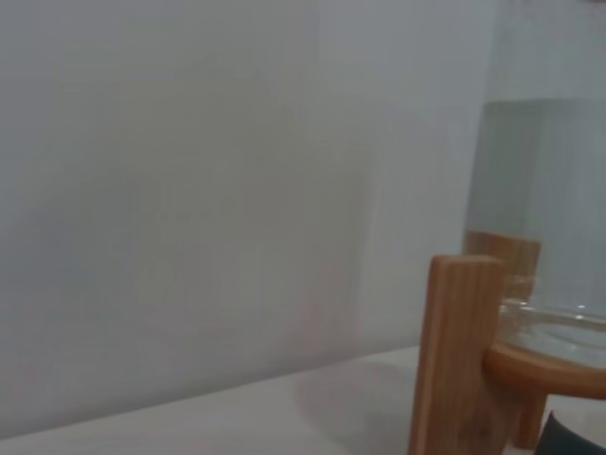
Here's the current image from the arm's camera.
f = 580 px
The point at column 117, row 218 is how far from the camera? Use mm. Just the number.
385
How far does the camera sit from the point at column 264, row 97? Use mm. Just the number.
432
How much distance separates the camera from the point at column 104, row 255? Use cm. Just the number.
38.6
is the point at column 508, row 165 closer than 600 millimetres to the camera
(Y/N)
Y
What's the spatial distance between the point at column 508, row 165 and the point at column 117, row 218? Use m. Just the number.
0.246
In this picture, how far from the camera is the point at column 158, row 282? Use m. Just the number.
0.412
